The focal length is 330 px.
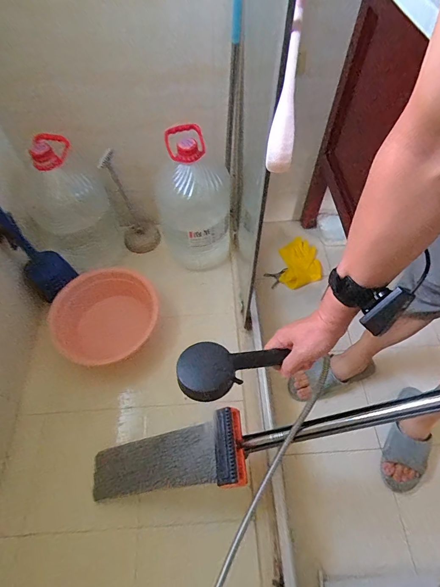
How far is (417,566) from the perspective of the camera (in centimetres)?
83.1

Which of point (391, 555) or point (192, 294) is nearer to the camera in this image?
point (391, 555)

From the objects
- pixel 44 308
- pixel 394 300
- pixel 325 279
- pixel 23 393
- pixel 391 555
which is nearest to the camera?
pixel 394 300

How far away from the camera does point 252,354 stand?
20.13 inches

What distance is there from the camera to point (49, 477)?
940 mm

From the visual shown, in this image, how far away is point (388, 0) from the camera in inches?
30.77

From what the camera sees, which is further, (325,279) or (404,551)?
(325,279)

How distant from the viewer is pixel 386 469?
91.5 centimetres

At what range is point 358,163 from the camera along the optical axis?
1.071 meters

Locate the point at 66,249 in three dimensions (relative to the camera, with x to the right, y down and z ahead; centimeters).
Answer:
(-52.9, -15.1, 114.9)

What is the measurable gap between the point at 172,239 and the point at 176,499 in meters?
0.767

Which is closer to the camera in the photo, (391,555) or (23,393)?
(391,555)

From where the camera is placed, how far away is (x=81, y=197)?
3.471 ft

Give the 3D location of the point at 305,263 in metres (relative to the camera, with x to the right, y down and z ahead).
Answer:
(0.328, -0.116, 1.277)

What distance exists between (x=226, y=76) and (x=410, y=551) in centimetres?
136.9

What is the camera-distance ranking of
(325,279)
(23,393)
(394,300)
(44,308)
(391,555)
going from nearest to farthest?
(394,300) < (391,555) < (23,393) < (44,308) < (325,279)

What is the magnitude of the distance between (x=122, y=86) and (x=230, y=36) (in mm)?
313

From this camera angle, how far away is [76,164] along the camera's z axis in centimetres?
103.4

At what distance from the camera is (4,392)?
0.996 metres

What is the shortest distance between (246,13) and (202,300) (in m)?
0.800

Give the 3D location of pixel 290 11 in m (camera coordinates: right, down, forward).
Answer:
(0.079, -0.315, 0.373)

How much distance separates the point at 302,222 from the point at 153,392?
2.932 feet

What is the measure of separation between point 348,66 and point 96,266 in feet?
3.361
